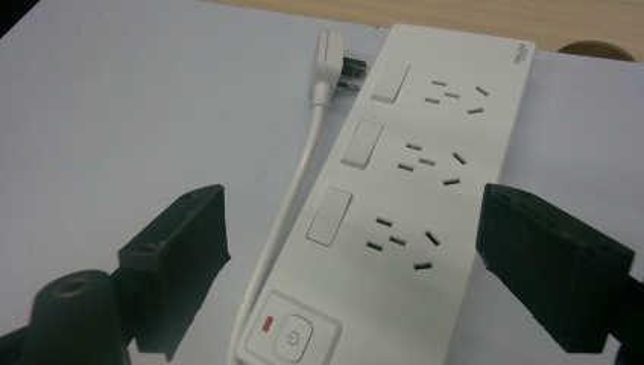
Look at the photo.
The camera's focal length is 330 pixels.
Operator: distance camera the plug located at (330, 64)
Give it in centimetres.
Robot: roughly 20.2 cm
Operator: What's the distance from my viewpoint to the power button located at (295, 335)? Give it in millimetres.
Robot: roughly 147 mm
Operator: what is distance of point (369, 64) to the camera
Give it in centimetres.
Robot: roughly 23.9 cm
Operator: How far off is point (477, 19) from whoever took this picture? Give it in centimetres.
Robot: roughly 26.1 cm
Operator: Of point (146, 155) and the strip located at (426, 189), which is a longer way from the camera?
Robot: point (146, 155)
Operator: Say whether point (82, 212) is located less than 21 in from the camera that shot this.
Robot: yep
